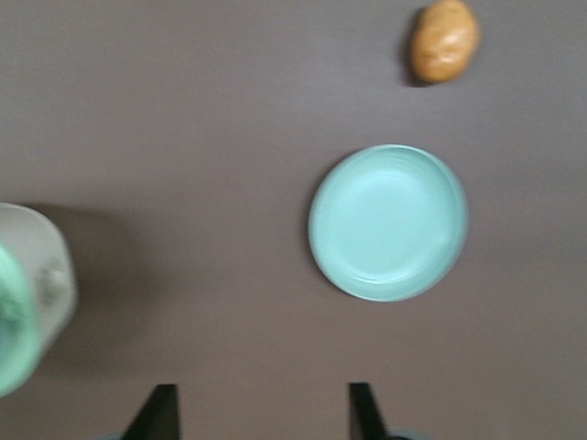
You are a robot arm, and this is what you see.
Prompt: Robot, how far forward along the gripper's axis is the pale green plate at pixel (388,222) from your fingertips? A rough figure will do. Tell me briefly.
Response: 43cm from the fingertips.

Prompt: Is the target, the pale green plate, left or right of where the fingers are? Tell me briefly.
Response: Right, I think.

